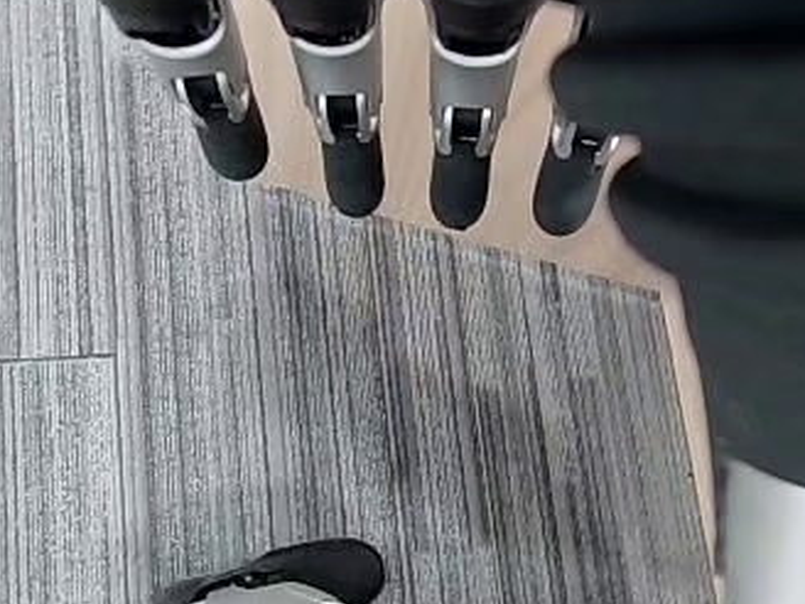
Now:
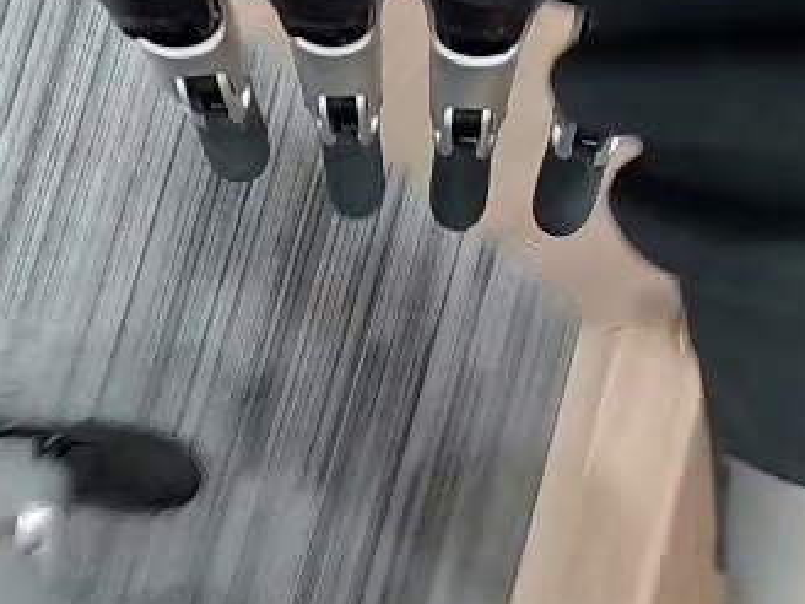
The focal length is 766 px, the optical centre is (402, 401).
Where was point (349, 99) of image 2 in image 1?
on the gripper
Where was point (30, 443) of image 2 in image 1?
[235, 586]
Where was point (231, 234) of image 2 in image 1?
[325, 348]
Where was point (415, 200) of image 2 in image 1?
[466, 254]
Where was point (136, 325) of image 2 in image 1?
[277, 456]
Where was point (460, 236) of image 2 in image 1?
[517, 269]
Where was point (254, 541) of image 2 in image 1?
out of view
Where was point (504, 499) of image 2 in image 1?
[660, 486]
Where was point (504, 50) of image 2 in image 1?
on the gripper
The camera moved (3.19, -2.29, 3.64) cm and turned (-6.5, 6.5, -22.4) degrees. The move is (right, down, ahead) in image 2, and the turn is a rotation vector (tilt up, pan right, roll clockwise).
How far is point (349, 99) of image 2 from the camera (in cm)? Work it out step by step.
Same point in image 1: it moves with the camera, so can't triangulate
Estimated depth ≈ 15.7 cm
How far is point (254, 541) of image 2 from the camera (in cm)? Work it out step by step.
Same point in image 1: out of view, so can't triangulate
Estimated depth ≈ 62.3 cm
